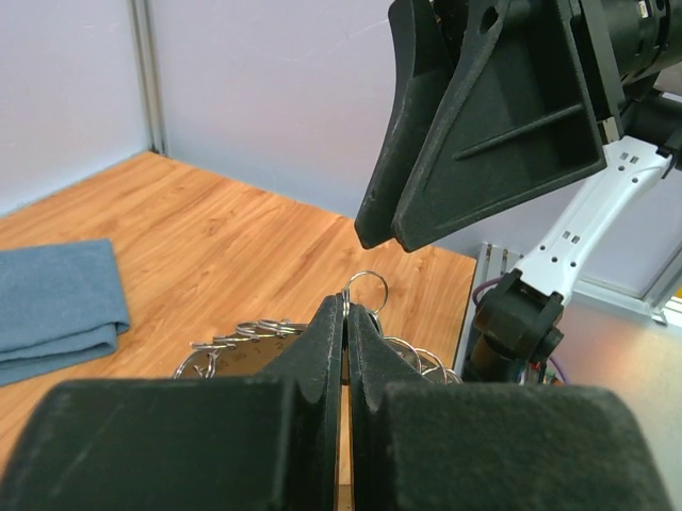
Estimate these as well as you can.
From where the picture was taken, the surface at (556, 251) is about 44 cm away.
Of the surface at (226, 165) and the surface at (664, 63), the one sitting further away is the surface at (226, 165).
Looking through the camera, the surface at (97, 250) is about 58 cm away.
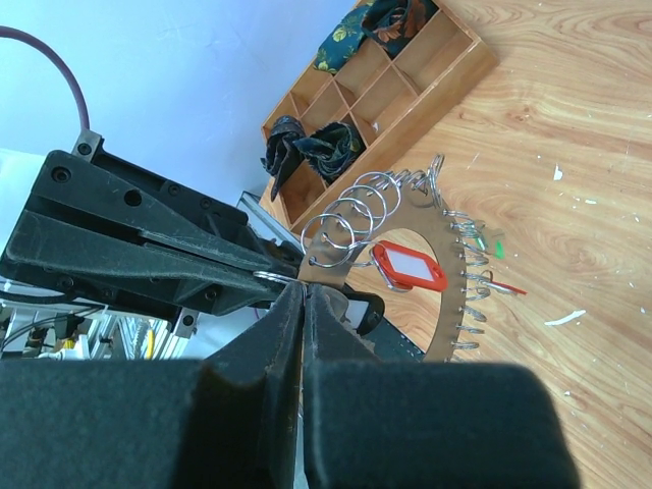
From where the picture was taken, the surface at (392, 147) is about 51 cm away.
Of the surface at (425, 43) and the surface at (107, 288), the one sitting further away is the surface at (425, 43).
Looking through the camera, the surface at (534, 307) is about 36 cm away.
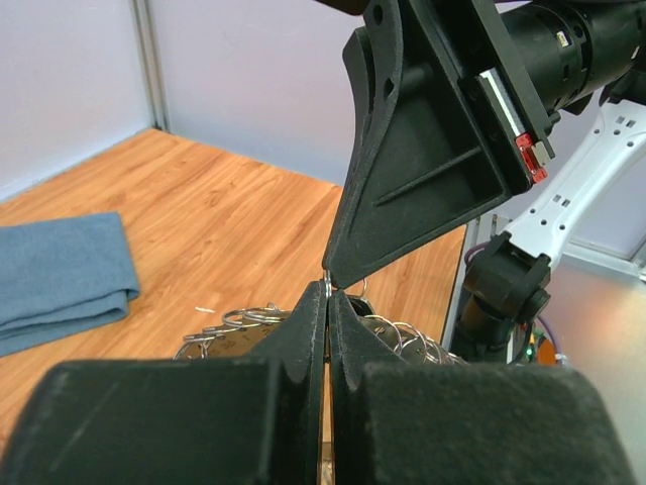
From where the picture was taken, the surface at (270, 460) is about 3 cm away.
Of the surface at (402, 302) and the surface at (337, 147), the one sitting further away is the surface at (337, 147).
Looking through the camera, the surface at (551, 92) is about 17 cm away.
